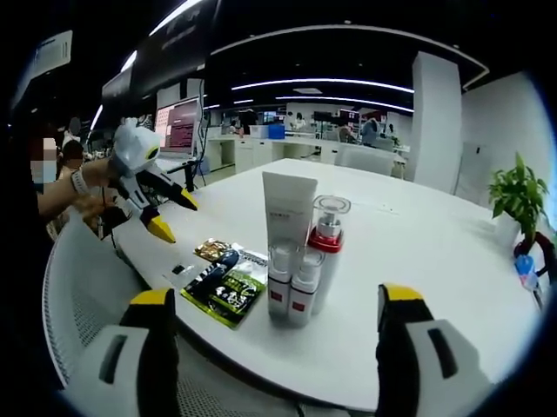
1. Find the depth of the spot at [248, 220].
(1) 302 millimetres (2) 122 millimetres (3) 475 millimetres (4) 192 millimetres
3
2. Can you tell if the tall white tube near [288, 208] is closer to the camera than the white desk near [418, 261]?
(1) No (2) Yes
2
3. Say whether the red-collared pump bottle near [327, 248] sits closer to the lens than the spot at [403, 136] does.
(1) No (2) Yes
2
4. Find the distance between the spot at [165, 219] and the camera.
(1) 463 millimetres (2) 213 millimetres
1
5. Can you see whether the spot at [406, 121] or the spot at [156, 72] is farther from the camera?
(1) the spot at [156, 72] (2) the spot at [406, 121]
2
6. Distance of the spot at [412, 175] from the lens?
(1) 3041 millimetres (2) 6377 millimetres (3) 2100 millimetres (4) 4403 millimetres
3
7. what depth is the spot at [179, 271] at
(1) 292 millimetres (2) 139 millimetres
1
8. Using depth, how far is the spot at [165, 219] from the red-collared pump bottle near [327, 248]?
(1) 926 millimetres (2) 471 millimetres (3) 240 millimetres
2
